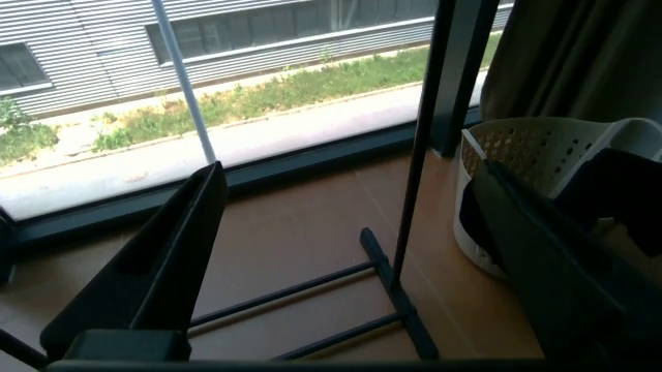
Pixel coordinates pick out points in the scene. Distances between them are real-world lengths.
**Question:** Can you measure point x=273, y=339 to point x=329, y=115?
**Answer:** 75.7 centimeters

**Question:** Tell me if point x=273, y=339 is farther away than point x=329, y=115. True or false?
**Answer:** false

